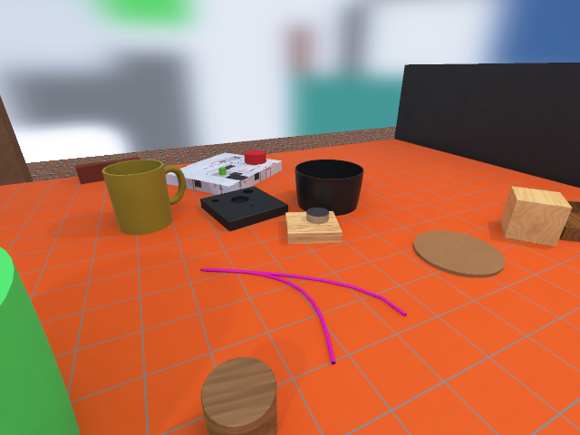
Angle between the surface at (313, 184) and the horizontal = 87 deg
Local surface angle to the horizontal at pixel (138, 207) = 89 deg
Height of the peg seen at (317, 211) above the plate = 0.010m
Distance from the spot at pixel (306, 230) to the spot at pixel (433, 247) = 0.147m
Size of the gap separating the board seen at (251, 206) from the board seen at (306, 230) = 0.019m
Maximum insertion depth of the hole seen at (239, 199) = 0.006m
